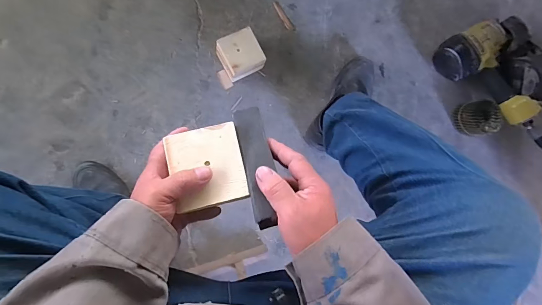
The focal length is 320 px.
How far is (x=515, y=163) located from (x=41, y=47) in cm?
128.9

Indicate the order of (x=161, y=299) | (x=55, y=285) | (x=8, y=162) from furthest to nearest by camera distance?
1. (x=8, y=162)
2. (x=161, y=299)
3. (x=55, y=285)

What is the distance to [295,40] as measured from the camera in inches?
33.25

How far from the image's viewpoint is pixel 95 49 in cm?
75.6

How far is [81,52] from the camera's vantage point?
74.6cm

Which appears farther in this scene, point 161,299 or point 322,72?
point 322,72

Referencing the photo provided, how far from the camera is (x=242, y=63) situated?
0.738 metres

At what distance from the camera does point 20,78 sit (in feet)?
2.365

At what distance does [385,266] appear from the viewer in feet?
1.125

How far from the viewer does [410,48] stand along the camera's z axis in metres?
0.907

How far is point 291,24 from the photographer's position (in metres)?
0.850

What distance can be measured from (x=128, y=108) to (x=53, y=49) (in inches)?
8.71

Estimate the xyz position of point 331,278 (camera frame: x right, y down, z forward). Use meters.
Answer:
(0.061, 0.128, 0.327)

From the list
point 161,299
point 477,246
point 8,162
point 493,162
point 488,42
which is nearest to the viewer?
point 161,299

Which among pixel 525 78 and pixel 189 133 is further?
pixel 525 78

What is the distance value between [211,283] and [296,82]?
1.915ft

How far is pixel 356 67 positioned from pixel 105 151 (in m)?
0.640

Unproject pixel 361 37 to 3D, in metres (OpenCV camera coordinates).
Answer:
(0.250, -0.320, 0.879)

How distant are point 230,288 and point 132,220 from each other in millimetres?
151

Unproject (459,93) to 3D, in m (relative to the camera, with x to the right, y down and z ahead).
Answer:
(0.562, -0.176, 0.956)

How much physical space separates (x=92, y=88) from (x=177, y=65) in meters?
0.210

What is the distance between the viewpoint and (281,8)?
2.788 feet
